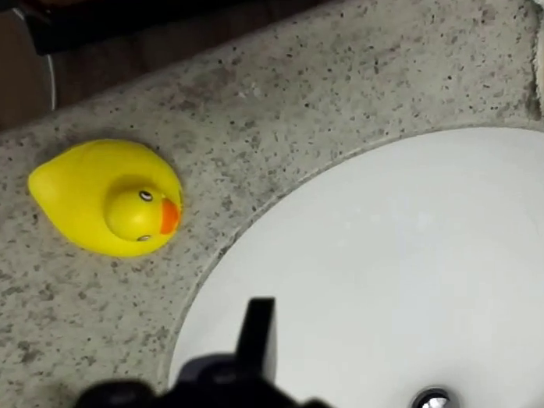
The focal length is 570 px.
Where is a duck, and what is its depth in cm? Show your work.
Pixel: (107, 187)
Edges: (76, 146), (151, 251)
Apparent size = sqrt((151 - 76)**2 + (251 - 146)**2) = 129 px
Physical size ~ 7.7 cm
Distance = focal length * physical size / apparent size = 570 * 7.7 / 129 = 34.0 cm
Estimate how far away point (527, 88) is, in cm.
40.7
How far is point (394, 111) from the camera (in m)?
0.397
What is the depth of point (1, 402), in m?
0.391
